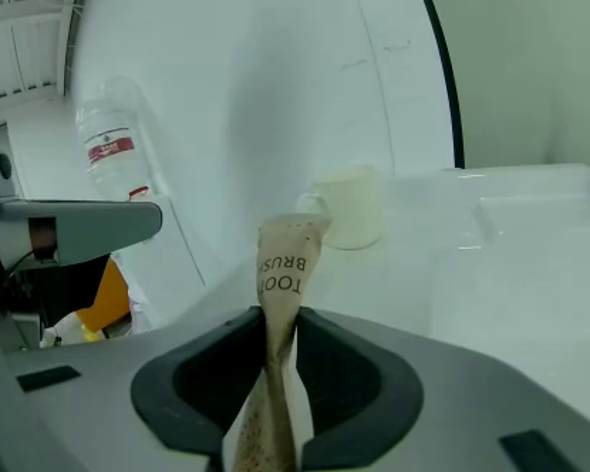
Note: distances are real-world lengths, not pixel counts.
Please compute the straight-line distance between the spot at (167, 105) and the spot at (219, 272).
26.9 inches

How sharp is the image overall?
Somewhat soft and blurry

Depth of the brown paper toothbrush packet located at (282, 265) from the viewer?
4.5 inches

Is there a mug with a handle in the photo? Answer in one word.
Yes

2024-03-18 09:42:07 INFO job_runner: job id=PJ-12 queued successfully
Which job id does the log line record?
PJ-12

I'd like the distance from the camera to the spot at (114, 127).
24.7 inches

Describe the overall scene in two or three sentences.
A gripper with dark fingertips is holding a brown paper packet with printed lettering. Behind it are a pale mug on a white surface and a white board-like panel. At the left are a clear plastic container with a red and white label, part of a grey mechanical device and something orange.

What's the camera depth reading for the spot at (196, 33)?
14.9 inches

